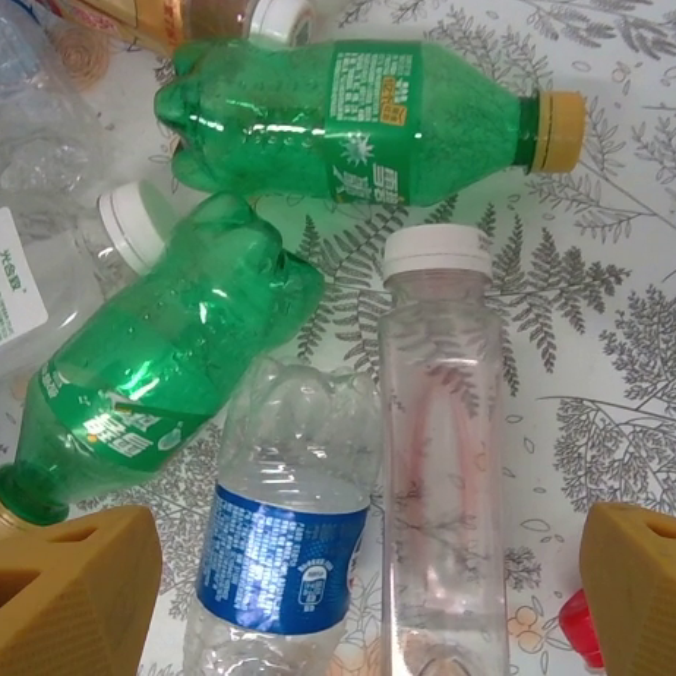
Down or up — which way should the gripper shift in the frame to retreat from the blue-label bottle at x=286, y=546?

up

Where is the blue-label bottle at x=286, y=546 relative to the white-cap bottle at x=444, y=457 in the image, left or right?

left

